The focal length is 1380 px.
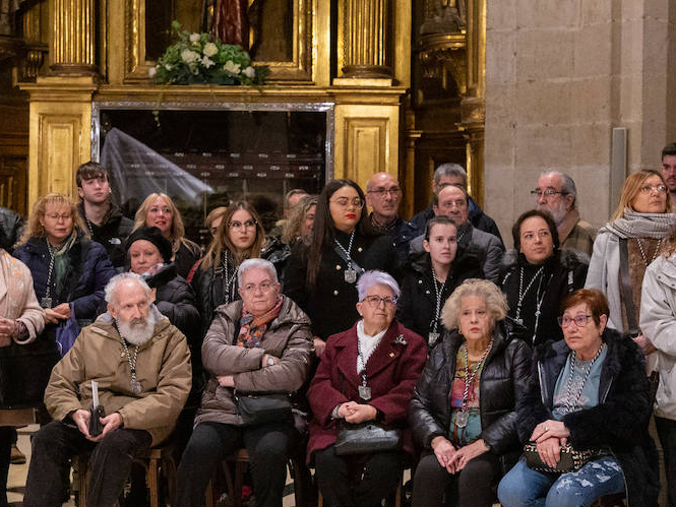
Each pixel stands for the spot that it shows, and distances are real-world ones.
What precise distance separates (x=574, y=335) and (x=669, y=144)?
2.68 m

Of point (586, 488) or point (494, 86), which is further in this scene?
point (494, 86)

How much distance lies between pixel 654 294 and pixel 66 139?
707cm

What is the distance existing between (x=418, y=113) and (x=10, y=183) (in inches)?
141

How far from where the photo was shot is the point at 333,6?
1186cm

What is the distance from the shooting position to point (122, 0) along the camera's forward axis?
11.8 metres

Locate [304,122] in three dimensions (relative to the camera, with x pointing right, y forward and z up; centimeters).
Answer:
(-28, 1153, 109)

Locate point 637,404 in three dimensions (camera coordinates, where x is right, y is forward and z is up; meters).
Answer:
(1.18, 5.37, -0.60)

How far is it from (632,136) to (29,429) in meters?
4.43

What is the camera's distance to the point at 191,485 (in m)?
6.03

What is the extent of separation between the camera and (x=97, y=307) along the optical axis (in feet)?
22.5

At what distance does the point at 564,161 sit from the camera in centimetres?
884

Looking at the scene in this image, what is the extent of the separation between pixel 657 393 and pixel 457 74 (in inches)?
241

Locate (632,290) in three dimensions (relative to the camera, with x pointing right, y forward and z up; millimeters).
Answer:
(1286, 5963, -159)

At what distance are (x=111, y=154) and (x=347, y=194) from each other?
523 cm

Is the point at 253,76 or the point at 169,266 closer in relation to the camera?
the point at 169,266

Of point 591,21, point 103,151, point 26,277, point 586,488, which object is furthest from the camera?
point 103,151

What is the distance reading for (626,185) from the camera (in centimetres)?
590

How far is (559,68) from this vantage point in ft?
29.1

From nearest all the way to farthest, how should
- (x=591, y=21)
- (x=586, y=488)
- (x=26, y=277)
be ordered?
(x=586, y=488), (x=26, y=277), (x=591, y=21)

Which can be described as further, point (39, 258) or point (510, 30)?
point (510, 30)

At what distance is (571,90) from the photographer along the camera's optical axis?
881cm

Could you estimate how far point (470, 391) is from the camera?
577 cm
